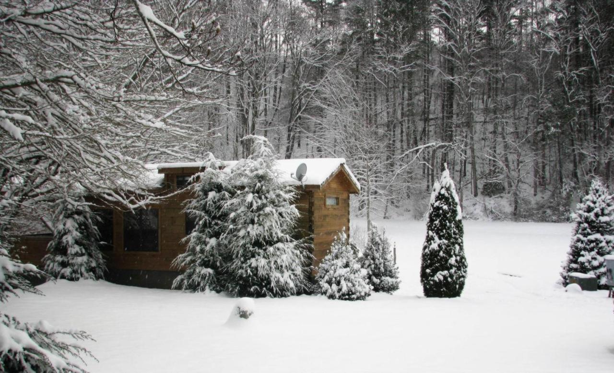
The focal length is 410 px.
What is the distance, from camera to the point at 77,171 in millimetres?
5031

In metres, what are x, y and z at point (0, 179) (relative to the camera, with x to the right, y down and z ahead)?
(-2.86, -0.07, 3.86)

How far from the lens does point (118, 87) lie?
6.88 meters

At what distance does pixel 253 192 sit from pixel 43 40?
6215 mm

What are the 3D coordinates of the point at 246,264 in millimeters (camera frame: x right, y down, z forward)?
(-1389, 1799, 9547)

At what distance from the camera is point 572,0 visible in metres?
23.3

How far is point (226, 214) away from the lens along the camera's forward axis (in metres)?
10.5

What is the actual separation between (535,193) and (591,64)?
813cm

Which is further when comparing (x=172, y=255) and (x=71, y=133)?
(x=172, y=255)

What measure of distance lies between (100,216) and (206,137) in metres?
4.91

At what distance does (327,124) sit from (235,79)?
5.59 metres

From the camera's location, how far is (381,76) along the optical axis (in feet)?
82.4

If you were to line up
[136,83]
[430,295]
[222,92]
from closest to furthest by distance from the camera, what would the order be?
[136,83]
[430,295]
[222,92]

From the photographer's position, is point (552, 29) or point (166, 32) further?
point (552, 29)

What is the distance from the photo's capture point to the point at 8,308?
8148 mm

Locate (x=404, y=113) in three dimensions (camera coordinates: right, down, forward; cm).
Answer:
(610, -457, 2584)

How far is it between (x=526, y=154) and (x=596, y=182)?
1536 cm

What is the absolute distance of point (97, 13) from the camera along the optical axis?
530cm

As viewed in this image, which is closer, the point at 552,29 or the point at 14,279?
the point at 14,279

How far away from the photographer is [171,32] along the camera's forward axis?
354 centimetres

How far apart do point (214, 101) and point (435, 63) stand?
25.0 meters

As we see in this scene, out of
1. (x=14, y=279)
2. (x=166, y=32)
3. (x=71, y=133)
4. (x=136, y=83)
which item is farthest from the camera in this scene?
(x=136, y=83)

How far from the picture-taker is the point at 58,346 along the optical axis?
276cm
